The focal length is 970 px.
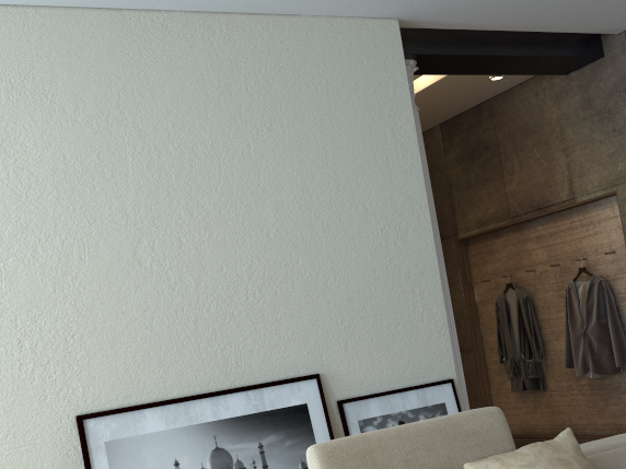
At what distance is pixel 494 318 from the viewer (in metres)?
7.97

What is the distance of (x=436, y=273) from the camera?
17.2 ft

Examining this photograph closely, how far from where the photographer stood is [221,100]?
4.88 m

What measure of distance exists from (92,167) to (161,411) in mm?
1156

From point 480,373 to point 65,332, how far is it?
14.9 ft

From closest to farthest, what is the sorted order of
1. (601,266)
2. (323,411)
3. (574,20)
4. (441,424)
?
(441,424) < (323,411) < (574,20) < (601,266)

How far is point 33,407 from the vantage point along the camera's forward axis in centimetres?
425

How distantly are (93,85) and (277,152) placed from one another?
0.94 metres

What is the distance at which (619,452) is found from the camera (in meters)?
3.62

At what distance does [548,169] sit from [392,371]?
2.70m

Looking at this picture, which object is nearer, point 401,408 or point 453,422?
point 453,422

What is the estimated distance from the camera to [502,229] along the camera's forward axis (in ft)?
25.5

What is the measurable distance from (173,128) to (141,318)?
3.05 ft

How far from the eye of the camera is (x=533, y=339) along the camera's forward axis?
7.38m

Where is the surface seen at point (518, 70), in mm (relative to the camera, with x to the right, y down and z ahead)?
(1380, -1105, 6482)

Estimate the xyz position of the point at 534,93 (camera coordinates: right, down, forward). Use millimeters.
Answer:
(1641, -1046, 7122)

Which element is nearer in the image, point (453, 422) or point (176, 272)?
point (453, 422)

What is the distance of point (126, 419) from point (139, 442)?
0.12 meters

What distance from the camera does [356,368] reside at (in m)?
4.93

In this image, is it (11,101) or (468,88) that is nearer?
(11,101)

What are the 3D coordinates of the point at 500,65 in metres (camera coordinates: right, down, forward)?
(1.22, -1.10, 6.28)

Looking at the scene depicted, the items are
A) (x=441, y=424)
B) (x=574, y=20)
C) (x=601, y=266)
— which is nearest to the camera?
(x=441, y=424)

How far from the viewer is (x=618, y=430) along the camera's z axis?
22.1 feet
